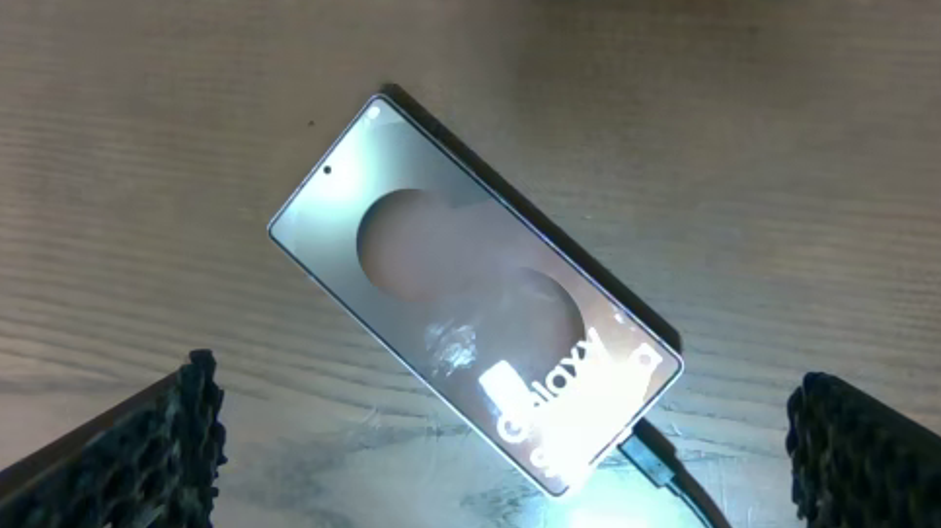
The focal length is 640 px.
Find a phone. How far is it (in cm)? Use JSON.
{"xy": [437, 256], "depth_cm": 25.2}
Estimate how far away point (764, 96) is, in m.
0.247
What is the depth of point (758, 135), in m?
0.248
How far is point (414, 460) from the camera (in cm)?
26.3
